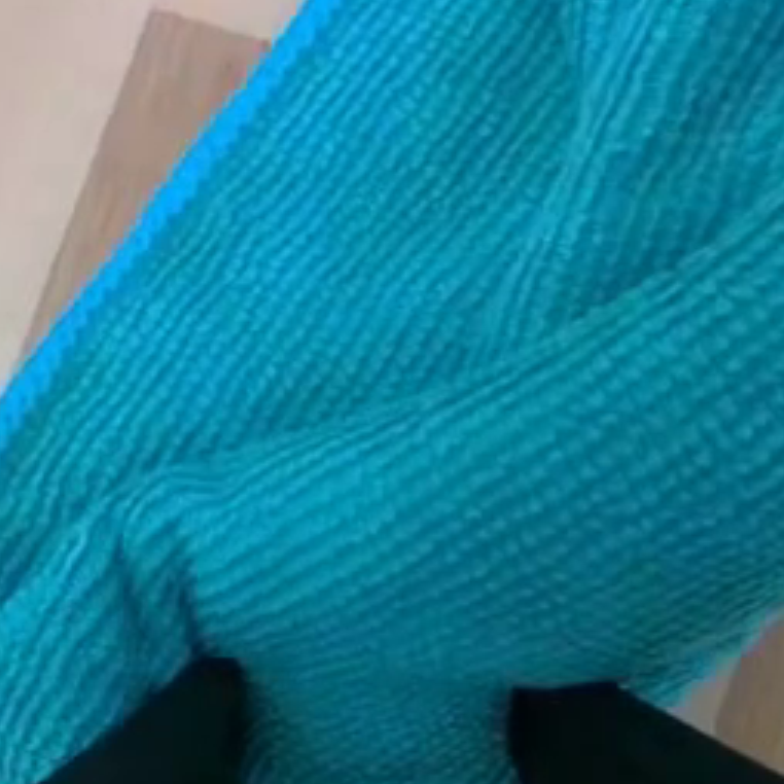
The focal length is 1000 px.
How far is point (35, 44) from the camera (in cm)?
10.0
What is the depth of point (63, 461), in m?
0.099
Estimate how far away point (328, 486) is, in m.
0.090
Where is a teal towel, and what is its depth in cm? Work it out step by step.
Pixel: (350, 628)
Endpoints: (250, 76), (763, 623)
Span in pixels = sqrt((763 - 250)^2 + (623 - 76)^2) = 750 px
Real span: about 7.1 cm
Depth = focal length * real span / span in pixels = 1000 * 7.1 / 750 = 9.5 cm
